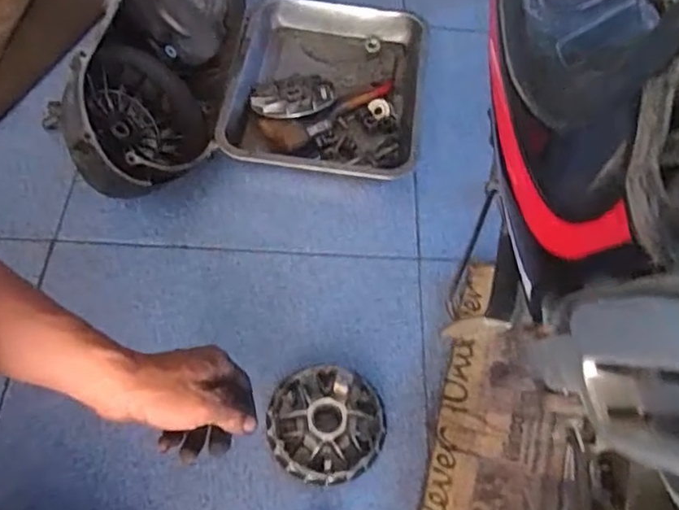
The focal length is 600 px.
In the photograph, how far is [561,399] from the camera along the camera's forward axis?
181 mm

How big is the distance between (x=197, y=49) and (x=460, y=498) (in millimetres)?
609

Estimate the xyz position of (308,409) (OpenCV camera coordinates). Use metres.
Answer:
(-0.029, 0.143, 0.561)

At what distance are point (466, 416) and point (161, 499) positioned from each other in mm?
284

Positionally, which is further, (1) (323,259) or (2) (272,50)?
(2) (272,50)

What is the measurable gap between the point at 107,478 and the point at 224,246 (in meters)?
0.257

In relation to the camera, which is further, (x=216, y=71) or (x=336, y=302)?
(x=216, y=71)

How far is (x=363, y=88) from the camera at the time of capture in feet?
2.623

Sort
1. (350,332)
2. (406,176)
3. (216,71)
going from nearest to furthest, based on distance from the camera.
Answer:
(350,332)
(406,176)
(216,71)

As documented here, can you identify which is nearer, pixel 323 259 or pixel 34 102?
pixel 323 259

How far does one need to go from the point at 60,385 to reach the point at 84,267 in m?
0.255

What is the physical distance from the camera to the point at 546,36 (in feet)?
1.172

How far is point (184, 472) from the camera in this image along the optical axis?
0.546 m

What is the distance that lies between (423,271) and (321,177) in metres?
0.168

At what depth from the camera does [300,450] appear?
0.551 m

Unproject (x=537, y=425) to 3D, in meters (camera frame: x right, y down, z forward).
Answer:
(0.188, 0.161, 0.572)

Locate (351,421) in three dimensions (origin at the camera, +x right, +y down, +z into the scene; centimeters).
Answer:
(1.1, 15.6, 56.7)

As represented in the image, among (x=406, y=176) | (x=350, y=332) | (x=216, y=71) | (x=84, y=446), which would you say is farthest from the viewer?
(x=216, y=71)

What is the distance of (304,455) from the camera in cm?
55.1

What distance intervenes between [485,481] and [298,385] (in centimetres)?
19.0

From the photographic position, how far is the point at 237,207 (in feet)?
2.265

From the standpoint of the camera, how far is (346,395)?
1.873 feet

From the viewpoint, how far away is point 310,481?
20.99 inches
